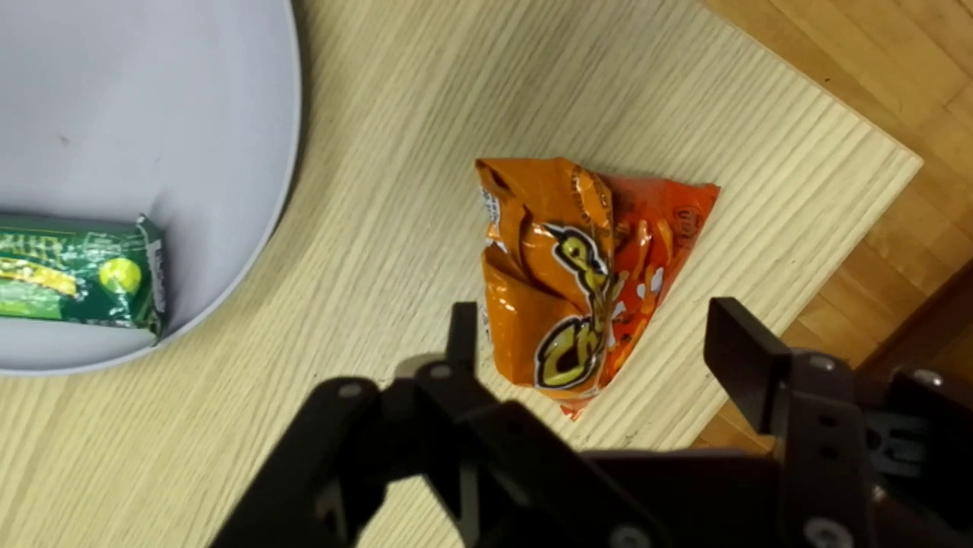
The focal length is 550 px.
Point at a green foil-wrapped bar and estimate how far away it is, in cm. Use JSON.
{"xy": [79, 267], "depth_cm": 22.0}
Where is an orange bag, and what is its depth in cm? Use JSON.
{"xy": [593, 233], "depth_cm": 18.2}
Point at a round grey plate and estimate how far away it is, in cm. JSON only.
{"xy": [150, 88], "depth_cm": 22.1}
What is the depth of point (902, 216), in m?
0.960
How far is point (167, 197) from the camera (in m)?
0.235
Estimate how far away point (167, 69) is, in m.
0.219
